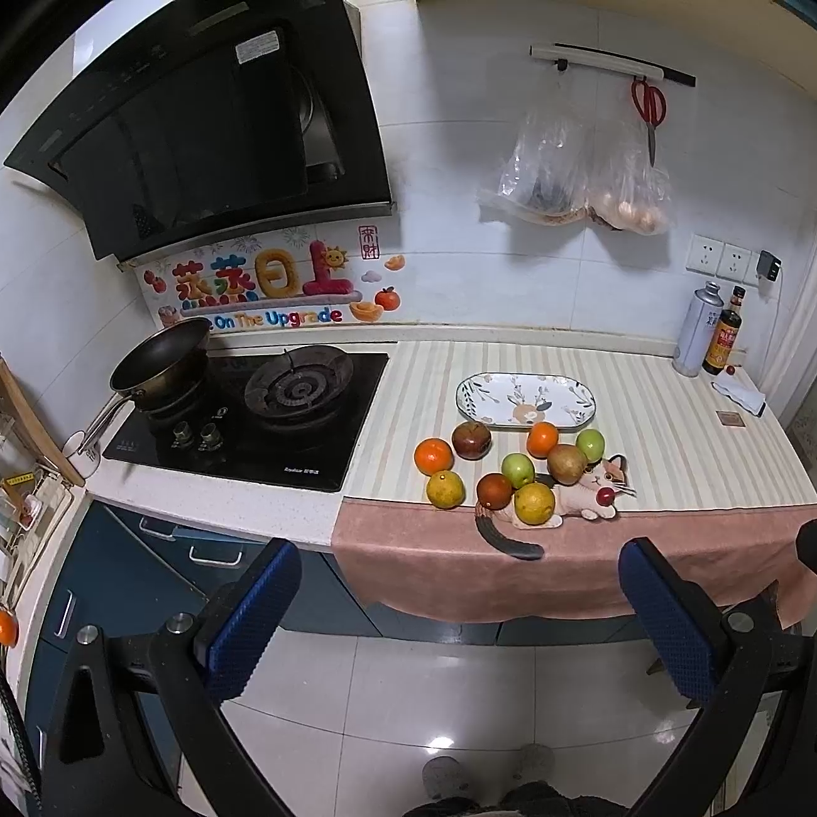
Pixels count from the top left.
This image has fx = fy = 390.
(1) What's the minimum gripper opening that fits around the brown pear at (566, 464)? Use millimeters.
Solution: 67 mm.
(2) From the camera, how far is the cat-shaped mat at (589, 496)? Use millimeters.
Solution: 610 mm.
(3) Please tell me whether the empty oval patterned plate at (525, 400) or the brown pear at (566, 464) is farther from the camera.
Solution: The empty oval patterned plate.
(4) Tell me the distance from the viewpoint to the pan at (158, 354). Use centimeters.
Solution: 79.3 cm.
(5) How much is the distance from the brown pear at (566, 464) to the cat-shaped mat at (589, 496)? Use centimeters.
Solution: 7.2 cm.
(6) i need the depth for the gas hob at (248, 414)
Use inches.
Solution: 29.7 in.
